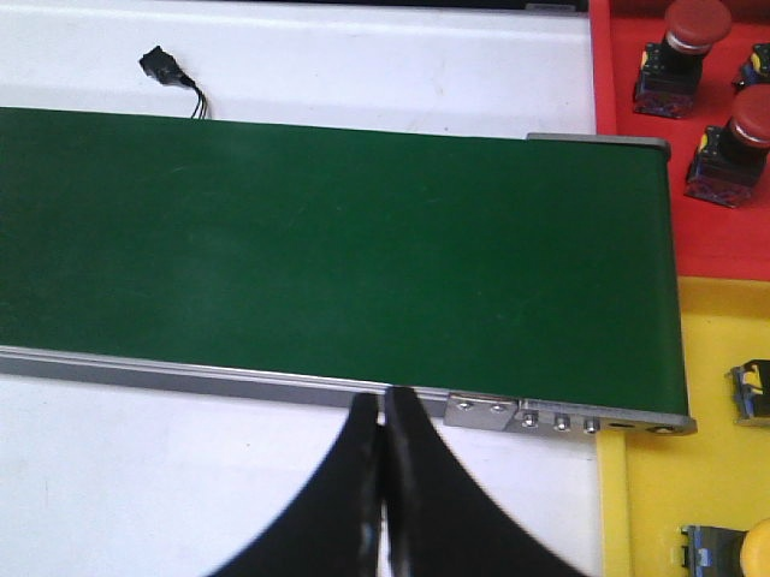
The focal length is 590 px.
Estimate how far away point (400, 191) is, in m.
0.33
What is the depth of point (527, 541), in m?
0.07
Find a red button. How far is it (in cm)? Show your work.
Position in the image: (699, 23)
Edge pixels: (667, 23), (730, 23)
Apparent size = 730 - 667 = 63 px
Actual size: about 3.6 cm
Depth = focal length * actual size / apparent size = 590 * 3.6 / 63 = 33.7 cm
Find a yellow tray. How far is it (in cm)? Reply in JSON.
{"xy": [664, 483], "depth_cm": 32.3}
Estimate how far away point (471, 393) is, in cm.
28.3
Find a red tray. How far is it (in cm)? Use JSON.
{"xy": [723, 243], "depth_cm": 37.8}
